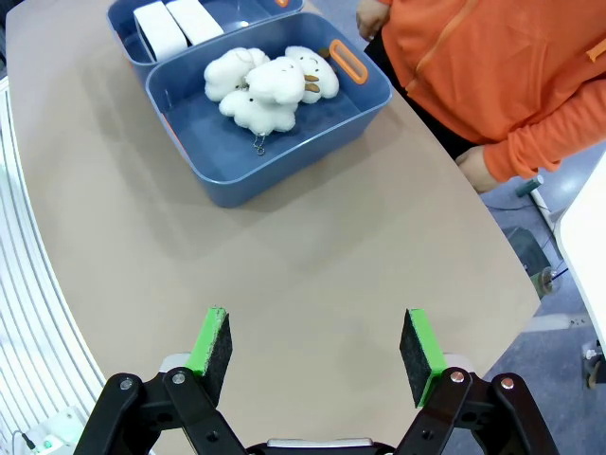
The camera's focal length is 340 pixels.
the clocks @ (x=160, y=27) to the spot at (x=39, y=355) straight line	0.587 metres
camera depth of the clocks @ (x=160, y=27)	0.404 metres
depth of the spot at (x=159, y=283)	0.396 metres
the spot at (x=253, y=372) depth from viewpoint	0.386 metres
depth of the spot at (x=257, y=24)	0.413 metres
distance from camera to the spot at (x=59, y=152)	0.417 metres
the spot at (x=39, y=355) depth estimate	0.460 metres
